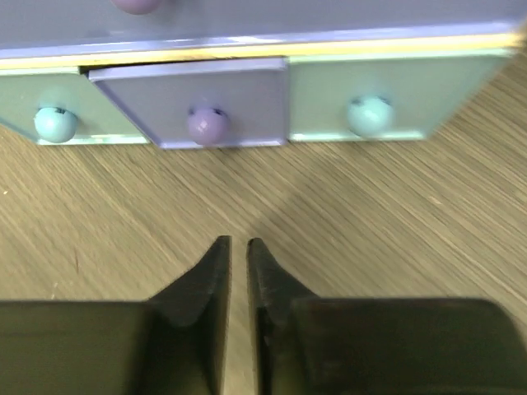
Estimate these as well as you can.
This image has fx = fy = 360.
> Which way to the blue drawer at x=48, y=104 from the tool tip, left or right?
Left.
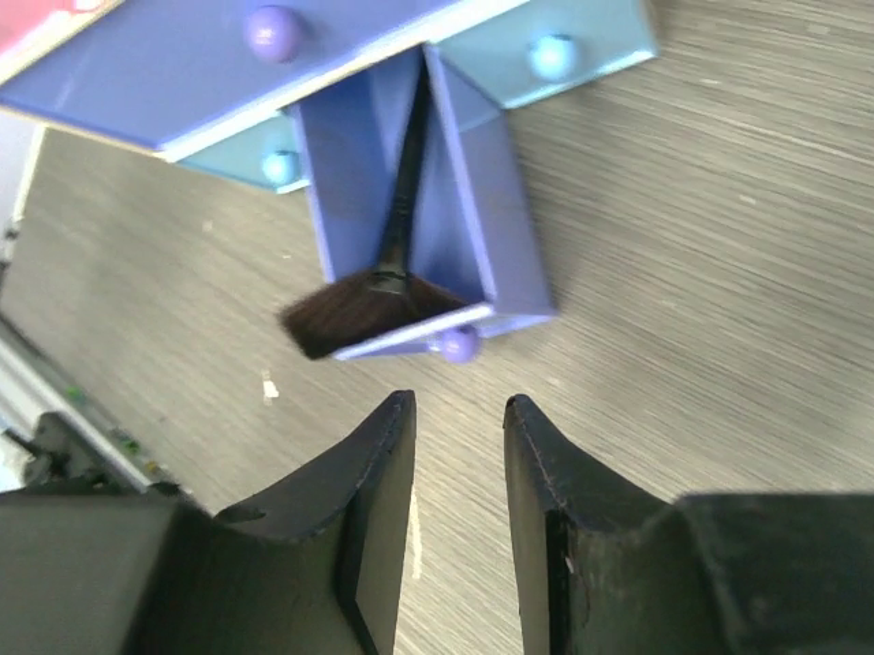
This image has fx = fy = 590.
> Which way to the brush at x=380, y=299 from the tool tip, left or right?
Left.
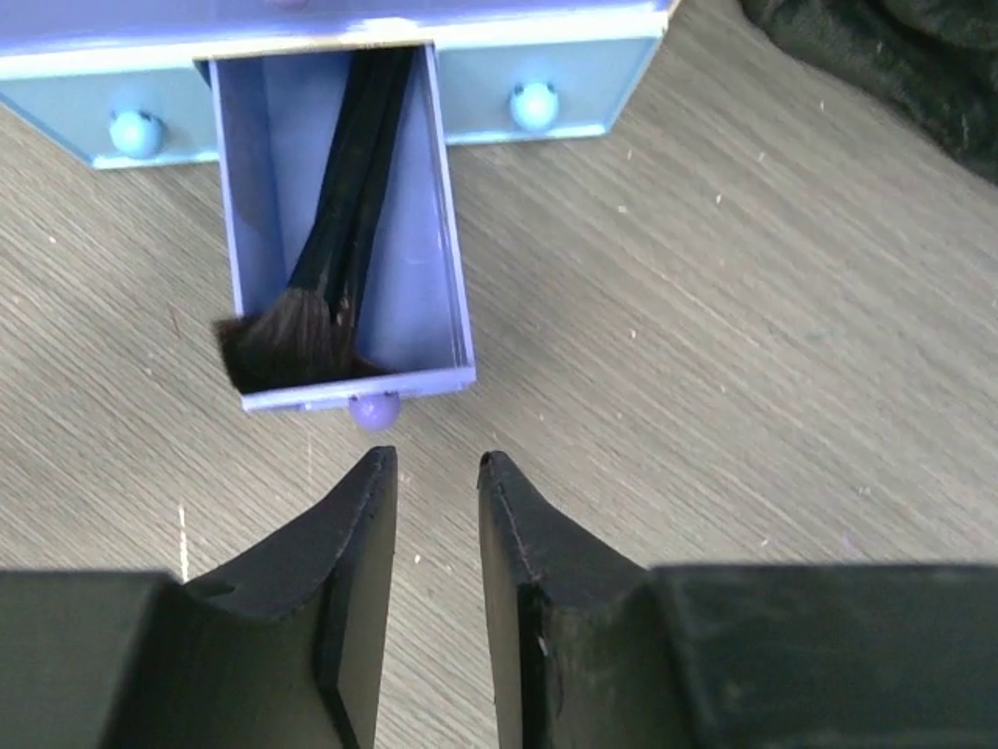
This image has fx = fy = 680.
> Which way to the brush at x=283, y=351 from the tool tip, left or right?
Left.
